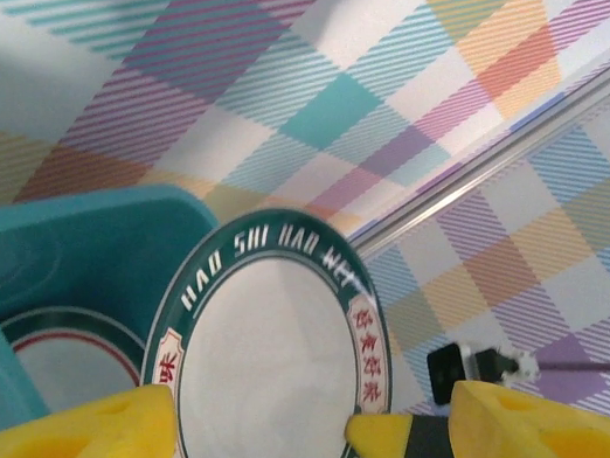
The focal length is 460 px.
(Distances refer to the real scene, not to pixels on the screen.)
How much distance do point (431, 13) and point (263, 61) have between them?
0.519 feet

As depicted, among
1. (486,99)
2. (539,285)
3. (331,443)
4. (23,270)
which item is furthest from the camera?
(539,285)

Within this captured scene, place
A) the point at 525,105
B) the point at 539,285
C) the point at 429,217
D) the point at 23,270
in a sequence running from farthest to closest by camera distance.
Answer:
the point at 429,217, the point at 539,285, the point at 525,105, the point at 23,270

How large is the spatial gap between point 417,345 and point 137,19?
0.696 m

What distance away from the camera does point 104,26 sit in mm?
281

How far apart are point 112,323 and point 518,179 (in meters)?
0.637

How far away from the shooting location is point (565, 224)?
0.703 meters

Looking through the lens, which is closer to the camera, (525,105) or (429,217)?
(525,105)

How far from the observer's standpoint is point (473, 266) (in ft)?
2.533

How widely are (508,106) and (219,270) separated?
1.851 ft

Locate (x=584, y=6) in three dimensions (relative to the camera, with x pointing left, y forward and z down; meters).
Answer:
(-0.304, 0.493, -0.242)

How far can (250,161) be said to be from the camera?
483 millimetres

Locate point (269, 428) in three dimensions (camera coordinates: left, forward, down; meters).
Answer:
(0.019, 0.245, 0.107)

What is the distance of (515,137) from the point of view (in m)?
0.724

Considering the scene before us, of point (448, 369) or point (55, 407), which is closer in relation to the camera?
point (448, 369)

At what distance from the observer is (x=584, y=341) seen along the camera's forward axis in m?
0.676

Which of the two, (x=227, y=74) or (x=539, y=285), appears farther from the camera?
(x=539, y=285)

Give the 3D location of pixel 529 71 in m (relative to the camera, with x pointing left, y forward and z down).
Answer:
(-0.282, 0.570, -0.197)

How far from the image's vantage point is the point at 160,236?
0.407m

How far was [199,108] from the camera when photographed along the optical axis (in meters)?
0.380

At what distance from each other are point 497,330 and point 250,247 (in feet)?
2.088

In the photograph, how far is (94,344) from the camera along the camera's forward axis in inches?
16.71

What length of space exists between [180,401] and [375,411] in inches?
5.53
